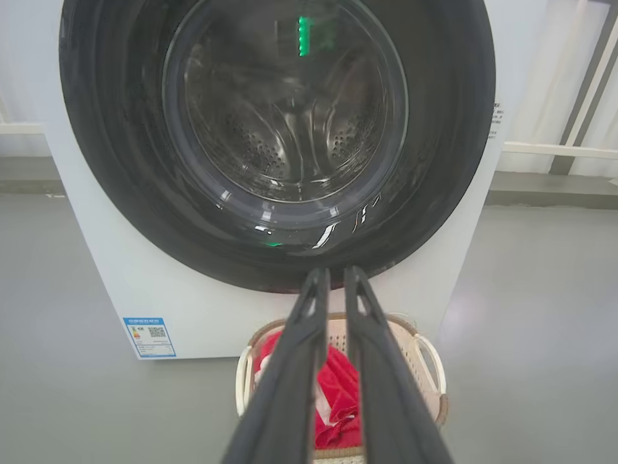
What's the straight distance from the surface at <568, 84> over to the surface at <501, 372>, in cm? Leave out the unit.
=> 127.0
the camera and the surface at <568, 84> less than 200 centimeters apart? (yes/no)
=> yes
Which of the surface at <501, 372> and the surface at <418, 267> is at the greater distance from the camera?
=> surface at <501, 372>
